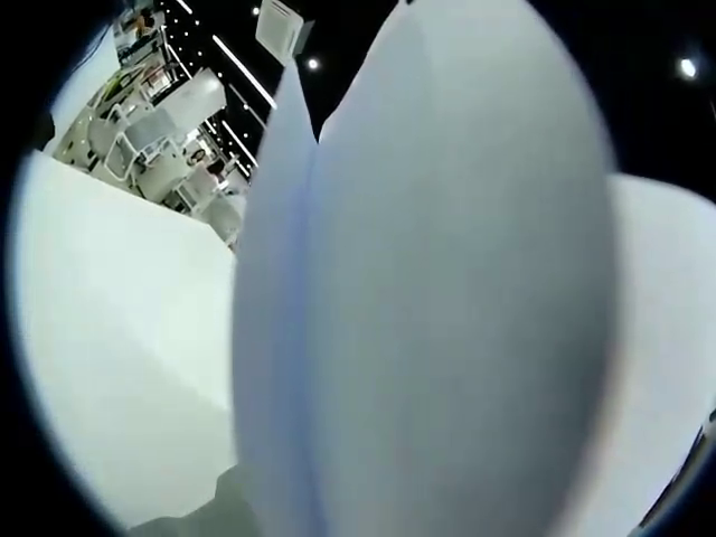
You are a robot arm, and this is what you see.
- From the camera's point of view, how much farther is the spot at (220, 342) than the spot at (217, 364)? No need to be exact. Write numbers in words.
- four centimetres
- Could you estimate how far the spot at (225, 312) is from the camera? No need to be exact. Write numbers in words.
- twenty-nine centimetres
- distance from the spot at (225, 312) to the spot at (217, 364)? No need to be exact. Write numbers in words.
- fourteen centimetres
